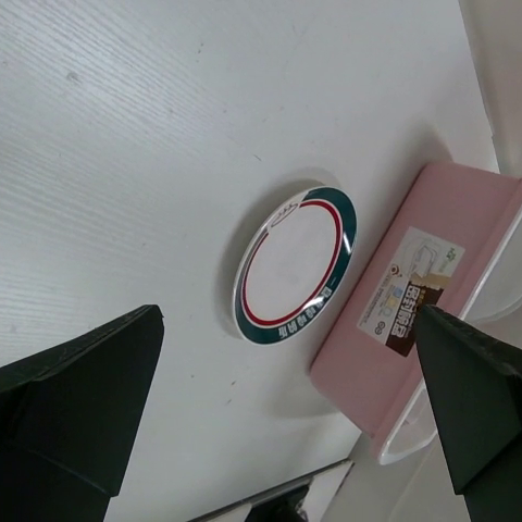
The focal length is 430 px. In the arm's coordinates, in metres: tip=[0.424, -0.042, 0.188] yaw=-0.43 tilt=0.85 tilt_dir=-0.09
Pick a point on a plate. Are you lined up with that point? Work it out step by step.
Plate: pixel (293, 269)
Going straight down, the gripper lands at: (73, 176)
Offset right in the picture: about 0.179 m
Offset up in the picture: about -0.164 m
Picture right, in the arm's axes = (cos(yaw), sin(yaw)) = (cos(-0.43), sin(-0.43)) = (0.909, -0.417)
Picture up, in the arm's axes = (-sin(yaw), cos(yaw)) = (0.417, 0.909)
Move = offset right * picture right + offset up * picture up = 0.179 * (0.909, -0.417) + (-0.164) * (0.417, 0.909) = (0.094, -0.224) m
Target = tip + move = (0.424, -0.042) + (0.094, -0.224) = (0.518, -0.266) m
Distance to move = sqrt(0.094^2 + (-0.224)^2) = 0.243 m
Lined up (within 0.02 m)? 0.243 >= 0.02, so no
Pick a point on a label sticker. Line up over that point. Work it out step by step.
Label sticker: pixel (423, 263)
Going straight down, the gripper lands at: (73, 176)
Offset right in the picture: about 0.341 m
Offset up in the picture: about -0.210 m
Picture right, in the arm's axes = (cos(yaw), sin(yaw)) = (cos(-0.43), sin(-0.43)) = (0.909, -0.417)
Picture up, in the arm's axes = (-sin(yaw), cos(yaw)) = (0.417, 0.909)
Move = offset right * picture right + offset up * picture up = 0.341 * (0.909, -0.417) + (-0.210) * (0.417, 0.909) = (0.222, -0.333) m
Target = tip + move = (0.424, -0.042) + (0.222, -0.333) = (0.646, -0.375) m
Distance to move = sqrt(0.222^2 + (-0.333)^2) = 0.400 m
Lined up to begin with (within 0.02 m)? 0.400 >= 0.02, so no
